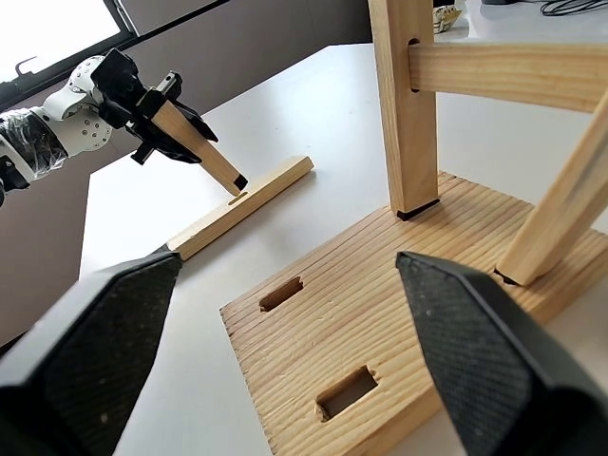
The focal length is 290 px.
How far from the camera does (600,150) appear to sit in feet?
0.365

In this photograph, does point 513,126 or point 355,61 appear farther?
point 355,61

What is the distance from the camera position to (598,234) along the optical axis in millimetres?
174

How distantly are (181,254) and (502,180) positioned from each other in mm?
335

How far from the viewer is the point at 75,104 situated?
33.0cm

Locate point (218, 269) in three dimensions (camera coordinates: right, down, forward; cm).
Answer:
(-8.5, 2.7, 30.9)

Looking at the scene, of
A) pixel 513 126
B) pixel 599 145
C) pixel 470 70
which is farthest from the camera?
pixel 513 126

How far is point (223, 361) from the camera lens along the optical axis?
9.00 inches

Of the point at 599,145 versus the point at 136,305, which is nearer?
the point at 136,305

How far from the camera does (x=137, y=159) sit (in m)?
0.323

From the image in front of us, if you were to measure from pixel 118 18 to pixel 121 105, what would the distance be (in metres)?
1.169

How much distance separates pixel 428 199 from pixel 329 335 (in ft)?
0.454

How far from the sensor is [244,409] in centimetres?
19.8

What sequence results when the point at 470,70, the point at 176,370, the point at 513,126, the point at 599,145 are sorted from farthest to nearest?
the point at 513,126
the point at 176,370
the point at 470,70
the point at 599,145

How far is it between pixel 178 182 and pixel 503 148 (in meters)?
0.470

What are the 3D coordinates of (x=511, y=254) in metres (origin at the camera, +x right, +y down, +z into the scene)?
(0.120, 0.006, 0.163)

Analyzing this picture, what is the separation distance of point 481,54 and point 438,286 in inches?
5.53

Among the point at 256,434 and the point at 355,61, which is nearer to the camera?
the point at 256,434

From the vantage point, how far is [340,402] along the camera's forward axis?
0.163 meters

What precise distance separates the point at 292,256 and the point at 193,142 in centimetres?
16.0

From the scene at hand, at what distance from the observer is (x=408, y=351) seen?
166 millimetres

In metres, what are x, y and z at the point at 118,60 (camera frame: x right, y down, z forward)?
(-0.175, -0.179, 0.280)

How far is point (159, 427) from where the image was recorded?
0.208m
